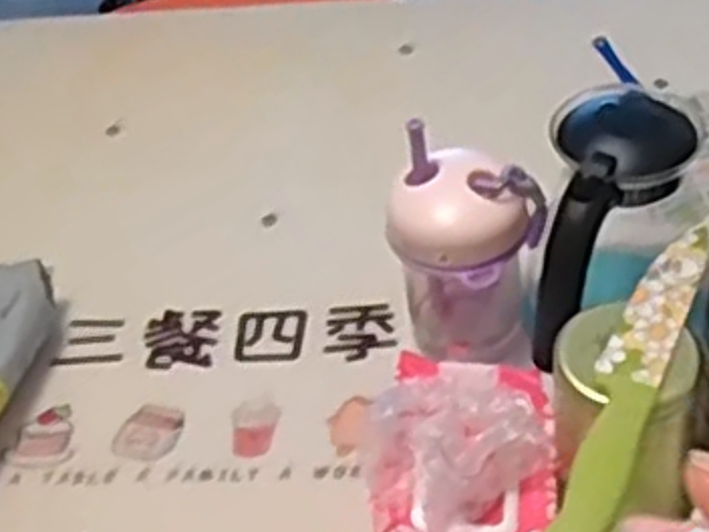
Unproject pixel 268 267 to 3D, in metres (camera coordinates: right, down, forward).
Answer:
(-0.068, 0.001, 0.965)

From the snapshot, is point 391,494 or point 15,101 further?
point 15,101

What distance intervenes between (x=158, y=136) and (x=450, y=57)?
284 millimetres

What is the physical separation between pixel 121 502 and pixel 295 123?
41.3 cm

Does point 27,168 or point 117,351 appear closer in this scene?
point 117,351

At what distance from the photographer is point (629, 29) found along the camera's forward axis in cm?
112.5

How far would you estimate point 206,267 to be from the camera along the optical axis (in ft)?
3.208

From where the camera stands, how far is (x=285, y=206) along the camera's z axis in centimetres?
101.1

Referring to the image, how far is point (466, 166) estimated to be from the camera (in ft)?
2.618

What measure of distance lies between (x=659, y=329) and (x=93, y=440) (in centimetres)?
41.4

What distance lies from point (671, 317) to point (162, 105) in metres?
0.625

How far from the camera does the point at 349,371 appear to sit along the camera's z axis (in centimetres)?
88.3

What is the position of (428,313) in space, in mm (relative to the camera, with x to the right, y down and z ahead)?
(54, 34, 876)

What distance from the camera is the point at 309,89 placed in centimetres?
113.7

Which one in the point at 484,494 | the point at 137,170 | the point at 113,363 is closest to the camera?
the point at 484,494

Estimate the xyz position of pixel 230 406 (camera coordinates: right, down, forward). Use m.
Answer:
(-0.089, 0.101, 0.879)

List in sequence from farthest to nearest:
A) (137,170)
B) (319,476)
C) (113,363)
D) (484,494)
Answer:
(137,170)
(113,363)
(319,476)
(484,494)

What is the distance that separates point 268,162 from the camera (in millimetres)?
1068

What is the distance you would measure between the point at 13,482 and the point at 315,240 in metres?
0.294

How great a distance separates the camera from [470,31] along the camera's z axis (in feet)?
3.791

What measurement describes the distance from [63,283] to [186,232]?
0.107 meters

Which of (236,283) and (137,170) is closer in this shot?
(236,283)

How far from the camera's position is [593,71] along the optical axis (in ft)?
3.642
